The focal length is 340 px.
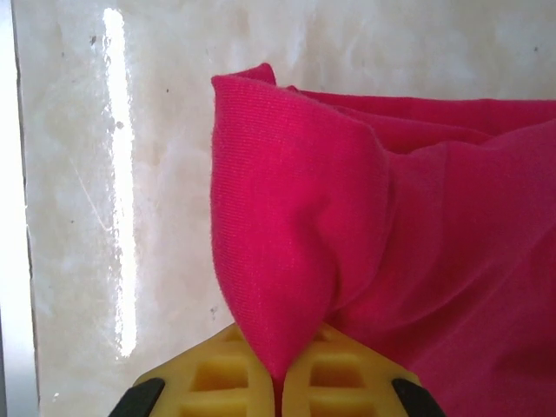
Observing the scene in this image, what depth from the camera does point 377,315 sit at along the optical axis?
11.9 cm

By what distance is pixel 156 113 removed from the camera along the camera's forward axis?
0.451ft

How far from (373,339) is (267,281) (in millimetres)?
75

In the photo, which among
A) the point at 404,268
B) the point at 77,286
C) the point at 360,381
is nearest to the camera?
the point at 360,381

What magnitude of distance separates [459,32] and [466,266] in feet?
0.32

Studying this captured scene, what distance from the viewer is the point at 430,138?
13.4cm

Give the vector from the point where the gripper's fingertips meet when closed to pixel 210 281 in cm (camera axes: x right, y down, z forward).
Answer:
(-2.9, -0.6, 5.1)

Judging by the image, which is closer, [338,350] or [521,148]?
[338,350]

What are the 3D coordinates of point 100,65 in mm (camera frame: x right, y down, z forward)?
(-71, -58, 135)

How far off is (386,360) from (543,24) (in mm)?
160

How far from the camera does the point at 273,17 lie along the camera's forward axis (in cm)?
13.7

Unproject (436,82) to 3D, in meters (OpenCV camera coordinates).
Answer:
(0.067, -0.055, 0.143)

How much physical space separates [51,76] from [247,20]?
8.1 centimetres

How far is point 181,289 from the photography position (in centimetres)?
14.4

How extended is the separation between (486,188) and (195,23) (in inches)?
5.14

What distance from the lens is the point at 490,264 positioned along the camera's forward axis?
130 mm

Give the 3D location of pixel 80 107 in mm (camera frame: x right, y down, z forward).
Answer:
(-79, -42, 136)

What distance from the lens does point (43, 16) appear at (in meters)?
0.13

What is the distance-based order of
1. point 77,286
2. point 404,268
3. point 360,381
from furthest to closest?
point 77,286
point 404,268
point 360,381

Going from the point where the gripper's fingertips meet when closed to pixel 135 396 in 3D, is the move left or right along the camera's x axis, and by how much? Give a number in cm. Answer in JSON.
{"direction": "left", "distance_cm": 2.5}

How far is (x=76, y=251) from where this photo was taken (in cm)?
14.0

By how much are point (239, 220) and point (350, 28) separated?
0.365 ft

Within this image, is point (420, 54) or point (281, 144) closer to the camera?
point (281, 144)

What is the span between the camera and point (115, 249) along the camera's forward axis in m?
0.14

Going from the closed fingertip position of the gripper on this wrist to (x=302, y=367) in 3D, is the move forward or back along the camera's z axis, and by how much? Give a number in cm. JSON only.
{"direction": "back", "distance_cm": 2.6}

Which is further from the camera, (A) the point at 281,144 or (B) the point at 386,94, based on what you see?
(B) the point at 386,94

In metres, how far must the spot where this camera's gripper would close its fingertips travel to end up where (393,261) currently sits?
0.05
